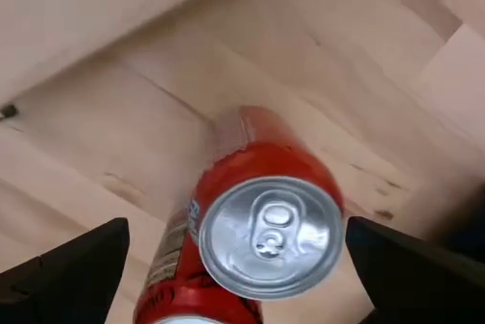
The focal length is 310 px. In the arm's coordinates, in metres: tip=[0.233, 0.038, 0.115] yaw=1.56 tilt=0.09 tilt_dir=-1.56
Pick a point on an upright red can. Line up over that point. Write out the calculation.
Upright red can: pixel (267, 234)
Spot straight below the gripper: (241, 227)
Offset right in the picture ~ 0.009 m
Offset up in the picture ~ -0.002 m
Picture right, in the arm's axes = (cos(yaw), sin(yaw)) = (cos(1.56), sin(1.56)) = (0.011, 1.000)
Picture up, in the arm's axes = (-sin(yaw), cos(yaw)) = (-1.000, 0.011)
Move = offset right * picture right + offset up * picture up = 0.009 * (0.011, 1.000) + (-0.002) * (-1.000, 0.011) = (0.002, 0.009) m
Goal = tip + move = (0.233, 0.038) + (0.002, 0.009) = (0.235, 0.047) m
Distance to move = sqrt(0.002**2 + 0.009**2) = 0.009 m
Already lined up (within 0.02 m)? 0.009 < 0.02, so yes
